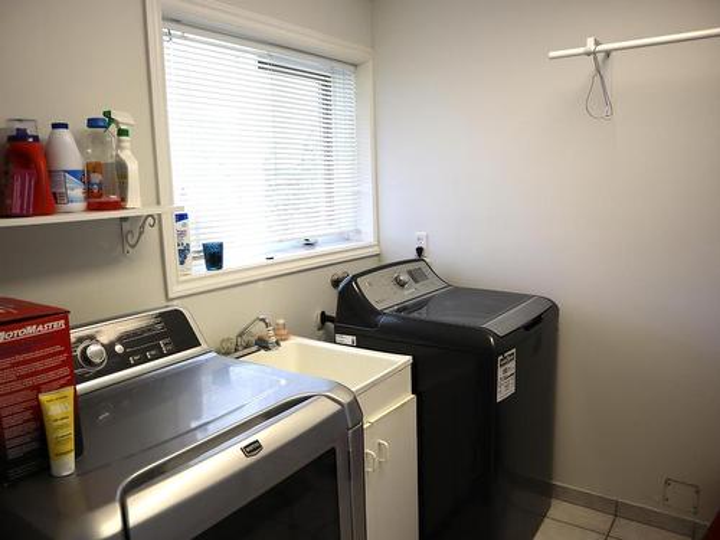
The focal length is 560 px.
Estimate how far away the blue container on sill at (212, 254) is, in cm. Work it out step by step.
Endpoints: (212, 241), (212, 271)
True size ≈ 10.5 cm
Apparent size = 271 - 241 = 30 px
Distance = focal length · true size / apparent size = 560 · 10.5 / 30 = 196.0 cm
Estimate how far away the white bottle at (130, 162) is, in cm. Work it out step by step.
Endpoints: (123, 126), (131, 208)
True size ≈ 22.1 cm
Apparent size = √((131 - 123)² + (208 - 126)²) = 82 px
Distance = focal length · true size / apparent size = 560 · 22.1 / 82 = 150.9 cm
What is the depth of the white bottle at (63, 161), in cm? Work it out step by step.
Endpoints: (58, 121), (73, 212)
True size ≈ 21.8 cm
Apparent size = √((73 - 58)² + (212 - 121)²) = 92 px
Distance = focal length · true size / apparent size = 560 · 21.8 / 92 = 132.7 cm
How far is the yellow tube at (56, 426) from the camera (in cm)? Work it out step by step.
Endpoints: (55, 390), (70, 474)
True size ≈ 14.7 cm
Apparent size = √((70 - 55)² + (474 - 390)²) = 85 px
Distance = focal length · true size / apparent size = 560 · 14.7 / 85 = 96.8 cm
